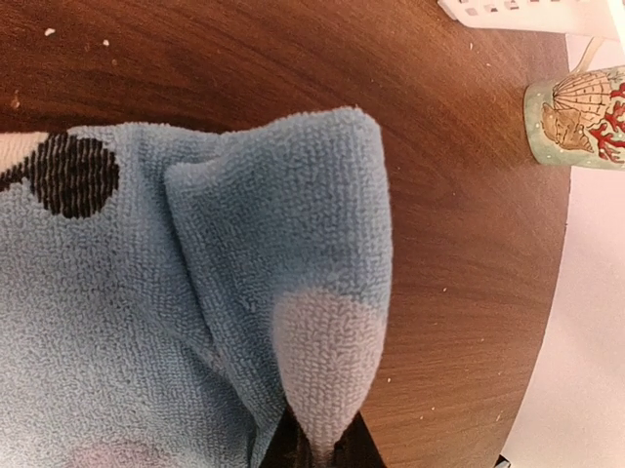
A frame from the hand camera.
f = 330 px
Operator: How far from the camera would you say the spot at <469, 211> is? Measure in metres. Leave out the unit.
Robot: 0.187
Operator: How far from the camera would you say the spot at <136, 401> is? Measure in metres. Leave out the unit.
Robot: 0.080
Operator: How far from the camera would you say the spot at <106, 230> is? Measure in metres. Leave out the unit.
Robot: 0.075
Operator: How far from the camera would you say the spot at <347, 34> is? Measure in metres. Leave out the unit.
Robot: 0.129
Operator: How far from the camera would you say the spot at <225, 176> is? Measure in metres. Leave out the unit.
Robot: 0.075
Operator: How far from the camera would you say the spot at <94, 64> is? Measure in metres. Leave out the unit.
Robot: 0.080
